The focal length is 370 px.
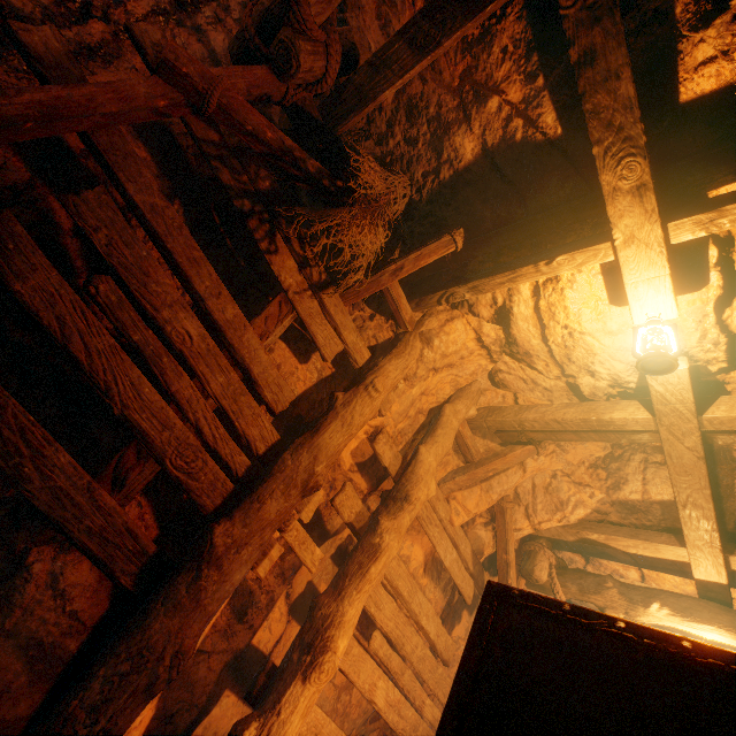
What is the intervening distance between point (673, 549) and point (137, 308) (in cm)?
582

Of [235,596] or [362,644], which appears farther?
[362,644]

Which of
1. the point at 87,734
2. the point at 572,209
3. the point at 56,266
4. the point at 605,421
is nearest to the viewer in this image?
the point at 87,734

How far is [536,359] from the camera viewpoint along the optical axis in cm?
418

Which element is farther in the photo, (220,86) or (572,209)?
(572,209)

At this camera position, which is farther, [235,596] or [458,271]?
[458,271]

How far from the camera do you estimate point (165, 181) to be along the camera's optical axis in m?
2.80

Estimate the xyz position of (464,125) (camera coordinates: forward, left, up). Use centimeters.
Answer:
(323, -84, 213)

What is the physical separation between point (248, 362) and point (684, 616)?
5284mm

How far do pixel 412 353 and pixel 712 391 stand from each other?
2.76 meters

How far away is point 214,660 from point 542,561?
13.6ft

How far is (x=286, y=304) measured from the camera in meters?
3.14

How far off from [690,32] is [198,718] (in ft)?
18.6

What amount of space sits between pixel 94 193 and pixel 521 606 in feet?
9.72

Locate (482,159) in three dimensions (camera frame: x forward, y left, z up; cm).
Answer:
(327, -102, 186)

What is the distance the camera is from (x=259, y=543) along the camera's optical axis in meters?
2.35

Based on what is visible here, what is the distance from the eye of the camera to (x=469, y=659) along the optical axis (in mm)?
1232

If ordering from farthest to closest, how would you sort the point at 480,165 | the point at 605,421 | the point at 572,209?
the point at 605,421
the point at 480,165
the point at 572,209

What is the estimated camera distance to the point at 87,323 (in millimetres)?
2055

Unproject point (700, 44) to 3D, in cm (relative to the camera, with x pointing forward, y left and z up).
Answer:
(223, -202, 196)

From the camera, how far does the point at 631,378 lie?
3.61 meters

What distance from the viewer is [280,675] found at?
252 centimetres

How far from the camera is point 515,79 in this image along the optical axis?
288 centimetres
